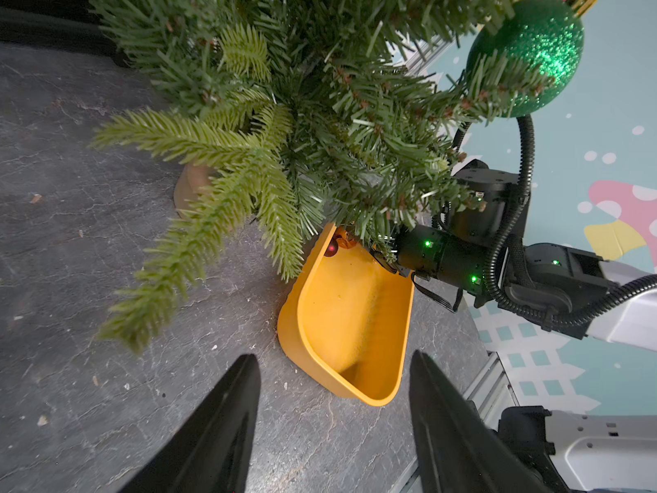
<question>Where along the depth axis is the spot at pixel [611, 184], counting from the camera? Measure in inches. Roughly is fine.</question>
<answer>21 inches</answer>
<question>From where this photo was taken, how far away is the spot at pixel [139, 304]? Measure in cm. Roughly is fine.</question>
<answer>8 centimetres</answer>
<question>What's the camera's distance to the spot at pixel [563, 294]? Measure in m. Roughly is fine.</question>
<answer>0.23 metres</answer>
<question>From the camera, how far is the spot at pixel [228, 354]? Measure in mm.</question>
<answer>278 millimetres</answer>
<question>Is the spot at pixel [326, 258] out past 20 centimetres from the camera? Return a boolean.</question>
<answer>True</answer>
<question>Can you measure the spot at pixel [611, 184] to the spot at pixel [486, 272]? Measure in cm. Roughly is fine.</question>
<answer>49 centimetres</answer>
